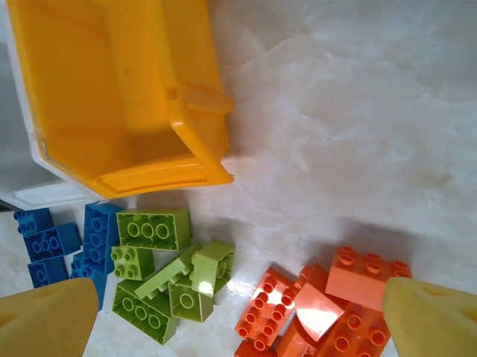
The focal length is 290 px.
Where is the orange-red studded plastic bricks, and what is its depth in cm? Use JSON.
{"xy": [365, 271], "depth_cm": 17.6}
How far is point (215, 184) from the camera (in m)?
0.20
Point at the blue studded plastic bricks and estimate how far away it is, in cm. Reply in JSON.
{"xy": [97, 234], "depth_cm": 27.4}
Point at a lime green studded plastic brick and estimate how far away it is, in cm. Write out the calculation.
Pixel: (153, 229)
Edge pixels: (153, 209), (154, 249)
Size in pixels = sqrt((154 - 153)^2 + (249 - 209)^2) = 40 px
Physical size ≈ 3.4 cm
Distance = focal length * physical size / size in pixels = 290 * 3.4 / 40 = 24.6 cm
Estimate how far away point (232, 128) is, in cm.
22.7
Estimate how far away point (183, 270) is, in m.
0.23
